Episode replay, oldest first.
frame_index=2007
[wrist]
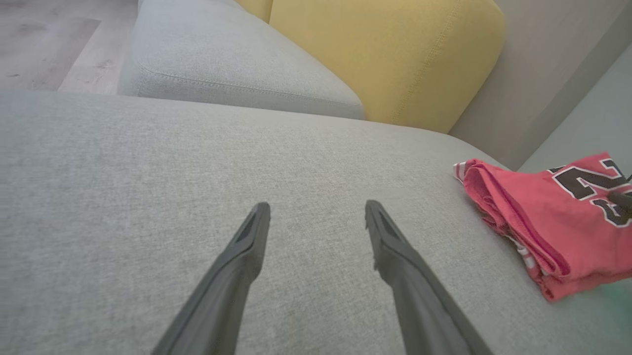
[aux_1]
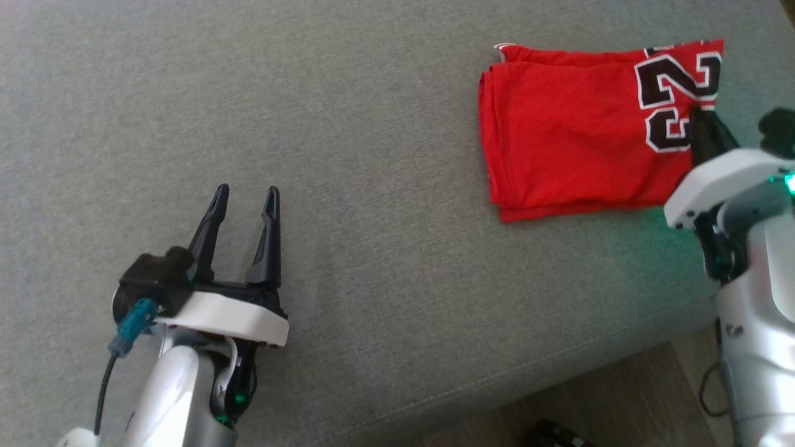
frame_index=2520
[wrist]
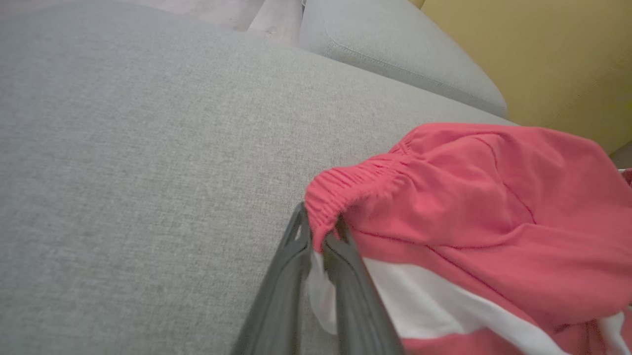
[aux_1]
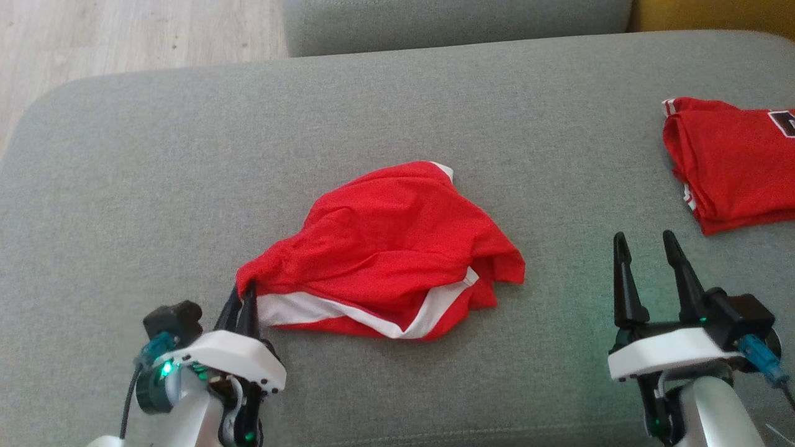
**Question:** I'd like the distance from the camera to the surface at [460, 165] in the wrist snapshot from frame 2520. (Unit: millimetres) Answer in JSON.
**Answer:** {"answer_mm": 129}

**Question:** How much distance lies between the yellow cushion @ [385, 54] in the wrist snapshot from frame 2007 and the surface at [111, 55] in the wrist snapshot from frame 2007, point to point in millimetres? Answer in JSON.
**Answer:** {"answer_mm": 1356}

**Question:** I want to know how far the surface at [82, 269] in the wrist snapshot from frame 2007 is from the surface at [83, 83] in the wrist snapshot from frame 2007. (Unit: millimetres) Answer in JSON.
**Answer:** {"answer_mm": 1221}

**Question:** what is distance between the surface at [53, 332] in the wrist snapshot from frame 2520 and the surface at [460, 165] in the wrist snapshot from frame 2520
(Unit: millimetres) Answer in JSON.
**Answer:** {"answer_mm": 199}

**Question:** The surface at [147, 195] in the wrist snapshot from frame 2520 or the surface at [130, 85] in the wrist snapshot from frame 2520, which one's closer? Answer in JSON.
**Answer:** {"answer": "surface at [147, 195] in the wrist snapshot from frame 2520"}

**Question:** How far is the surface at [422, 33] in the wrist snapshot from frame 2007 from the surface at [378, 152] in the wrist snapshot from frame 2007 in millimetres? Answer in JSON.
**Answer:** {"answer_mm": 468}

